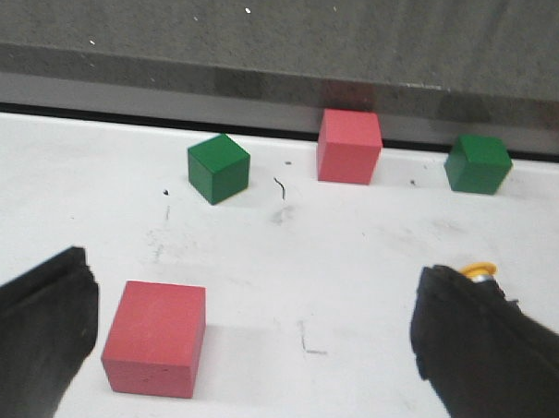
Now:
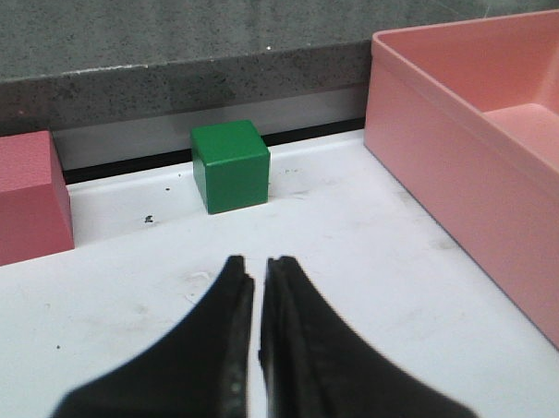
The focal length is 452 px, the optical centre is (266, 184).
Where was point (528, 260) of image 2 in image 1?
out of view
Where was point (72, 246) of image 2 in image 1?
[367, 184]
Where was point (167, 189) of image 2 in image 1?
[425, 167]
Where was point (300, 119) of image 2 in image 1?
[533, 147]
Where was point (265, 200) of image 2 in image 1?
[492, 194]
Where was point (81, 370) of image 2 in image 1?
[376, 249]
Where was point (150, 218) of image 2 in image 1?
[413, 182]
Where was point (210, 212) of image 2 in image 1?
[452, 190]
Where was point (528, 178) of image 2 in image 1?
out of view
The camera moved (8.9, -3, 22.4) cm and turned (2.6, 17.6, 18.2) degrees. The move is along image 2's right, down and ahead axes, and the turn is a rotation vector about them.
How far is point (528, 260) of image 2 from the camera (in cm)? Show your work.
Same point in image 1: out of view, so can't triangulate
Depth: about 27.1 cm
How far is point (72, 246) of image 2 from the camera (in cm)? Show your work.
Same point in image 1: (367, 184)
Lens distortion: small
Corrected for the turn = (367, 184) rotated by (-2.6, -17.6, -18.2) degrees = (227, 195)
Shift in x = 227 - 72 = 155 px
Pixels from centre = 227 - 266 = -39 px
Depth = (focal length * move right - pixels from centre * move ahead) / shift = (452 * 8.9 - (-39) * 22.4) / 155 = (4022.8 - (-873.6)) / 155 = 4896.4 / 155 = 31.6 cm
